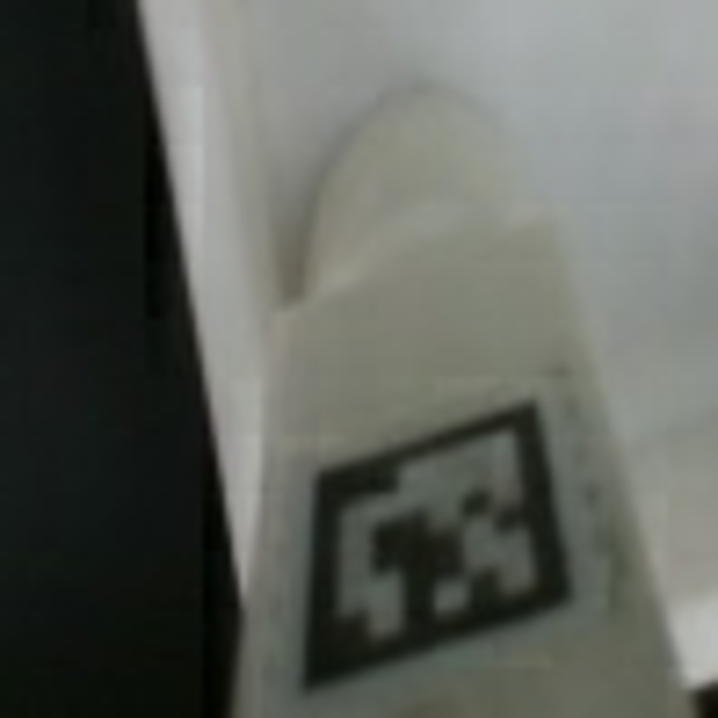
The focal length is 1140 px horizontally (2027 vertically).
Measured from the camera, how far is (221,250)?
12.5cm

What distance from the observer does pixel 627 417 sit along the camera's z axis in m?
0.161

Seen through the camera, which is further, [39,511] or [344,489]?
[39,511]

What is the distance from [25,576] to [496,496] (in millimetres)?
95

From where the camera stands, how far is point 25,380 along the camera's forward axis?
0.528 feet

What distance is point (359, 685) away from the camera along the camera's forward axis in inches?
3.30

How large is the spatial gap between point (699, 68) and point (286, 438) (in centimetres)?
7.1

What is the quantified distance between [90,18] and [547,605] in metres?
0.089

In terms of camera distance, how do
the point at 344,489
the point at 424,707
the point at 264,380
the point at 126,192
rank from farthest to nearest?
1. the point at 126,192
2. the point at 264,380
3. the point at 344,489
4. the point at 424,707

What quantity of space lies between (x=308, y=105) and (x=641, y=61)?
44mm

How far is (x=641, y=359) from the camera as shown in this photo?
0.159 metres

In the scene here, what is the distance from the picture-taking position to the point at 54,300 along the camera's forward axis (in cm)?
15.8

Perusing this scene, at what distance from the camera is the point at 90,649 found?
171mm

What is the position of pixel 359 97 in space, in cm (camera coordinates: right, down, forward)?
(0.0, -1.9, 15.0)

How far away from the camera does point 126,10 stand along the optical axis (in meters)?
0.149

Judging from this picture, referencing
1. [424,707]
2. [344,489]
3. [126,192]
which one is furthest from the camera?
[126,192]

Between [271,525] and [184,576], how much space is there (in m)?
0.071

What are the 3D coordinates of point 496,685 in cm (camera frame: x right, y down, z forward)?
(1.0, 1.3, 8.0)

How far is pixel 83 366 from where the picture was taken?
160 millimetres

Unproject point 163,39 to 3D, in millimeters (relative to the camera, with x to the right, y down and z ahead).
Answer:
(-20, -19, 120)

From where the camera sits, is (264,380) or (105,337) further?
(105,337)
